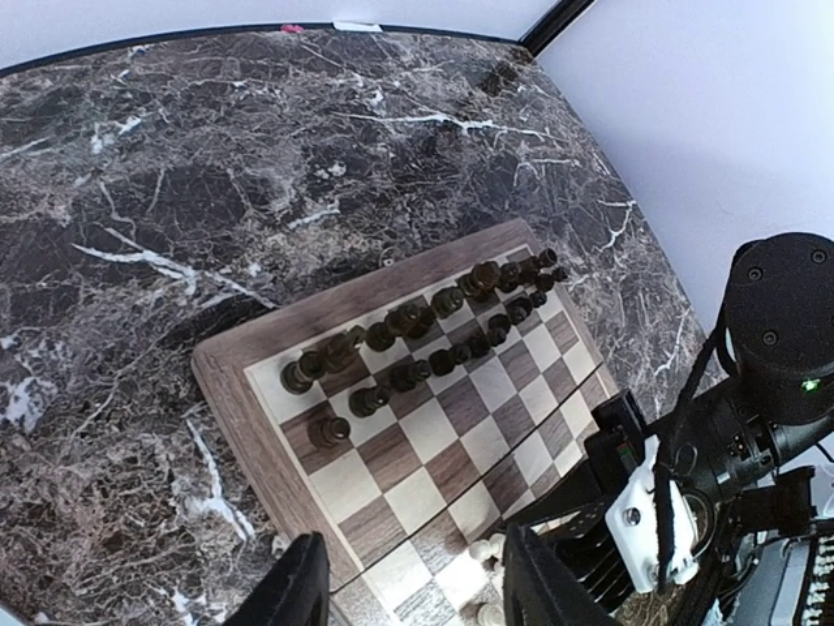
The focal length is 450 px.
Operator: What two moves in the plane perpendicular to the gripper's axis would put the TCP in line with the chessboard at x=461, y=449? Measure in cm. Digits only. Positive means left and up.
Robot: -3.1, -9.3
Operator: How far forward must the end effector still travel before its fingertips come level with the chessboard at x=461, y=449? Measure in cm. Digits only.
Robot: 14.4
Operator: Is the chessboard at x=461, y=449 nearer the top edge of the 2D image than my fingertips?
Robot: yes
